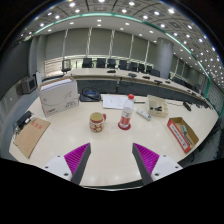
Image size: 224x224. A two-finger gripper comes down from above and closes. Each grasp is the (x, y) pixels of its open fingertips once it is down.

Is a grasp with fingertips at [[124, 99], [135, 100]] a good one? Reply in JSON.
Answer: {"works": true}

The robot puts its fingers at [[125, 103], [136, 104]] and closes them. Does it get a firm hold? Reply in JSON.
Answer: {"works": false, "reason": "misses"}

